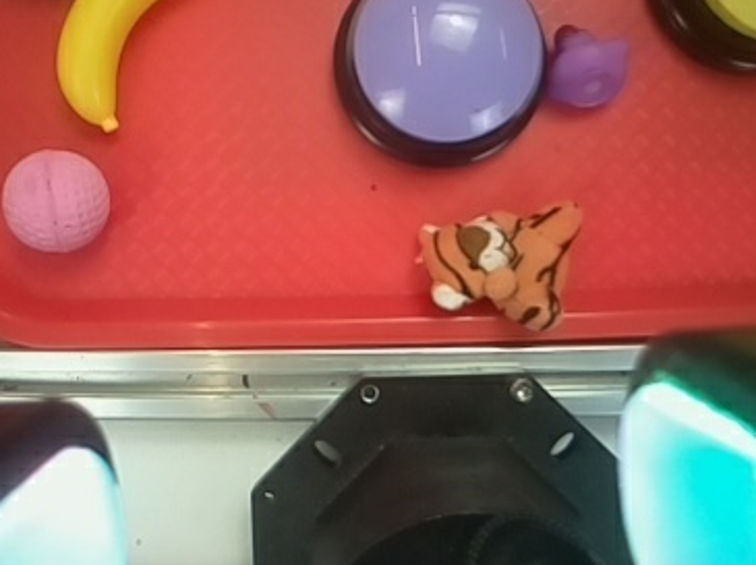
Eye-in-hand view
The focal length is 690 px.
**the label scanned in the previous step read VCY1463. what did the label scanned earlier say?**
VCY1463

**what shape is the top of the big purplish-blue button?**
a round dome

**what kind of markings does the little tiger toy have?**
it has dark stripes over its orange body.

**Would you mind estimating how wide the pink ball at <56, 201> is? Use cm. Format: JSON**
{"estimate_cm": 3.9}

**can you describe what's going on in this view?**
a red tray holds a few toys and some domed buttons, including a banana, a ball and a small tiger figure. below it there's a metal rail and a black mounting piece with screws. the gripper's fingertips poke in at the lower left and right.

